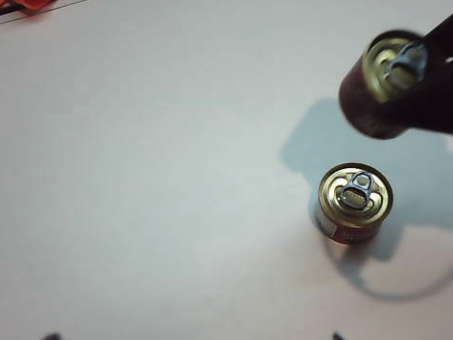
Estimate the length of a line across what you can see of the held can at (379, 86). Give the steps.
Physical size ≈ 6.1 cm
Endpoints: (362, 133), (400, 31)
Size in pixels = √((400 - 362)² + (133 - 31)²) = 109 px
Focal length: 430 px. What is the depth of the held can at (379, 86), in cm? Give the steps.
Distance from the camera = focal length × physical size / size in pixels = 430 × 6.1 / 109 = 24.1 cm
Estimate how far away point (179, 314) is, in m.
0.327
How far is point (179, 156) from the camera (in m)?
0.396
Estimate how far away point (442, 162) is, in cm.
37.4
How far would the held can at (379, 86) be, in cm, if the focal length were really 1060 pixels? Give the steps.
Distance from the camera = focal length × physical size / size in pixels = 1060 × 6.1 / 109 = 59.3 cm
